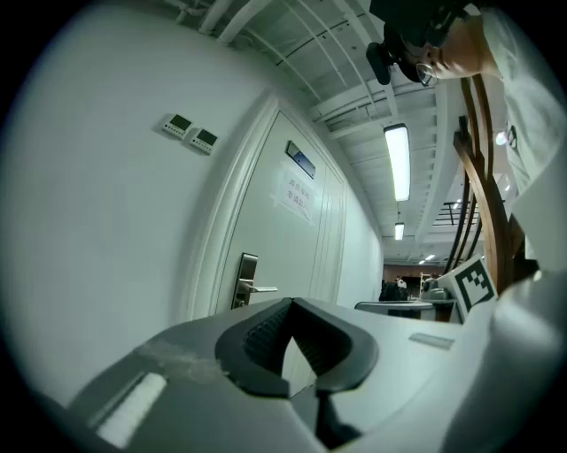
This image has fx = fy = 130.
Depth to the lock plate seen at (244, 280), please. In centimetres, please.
48.2 cm
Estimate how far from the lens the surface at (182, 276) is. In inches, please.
13.1 in
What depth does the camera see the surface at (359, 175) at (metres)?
1.644 m
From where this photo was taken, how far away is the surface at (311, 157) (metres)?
0.868 m
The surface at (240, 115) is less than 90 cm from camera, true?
Yes
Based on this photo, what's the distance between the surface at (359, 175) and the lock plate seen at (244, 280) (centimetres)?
189.4 cm
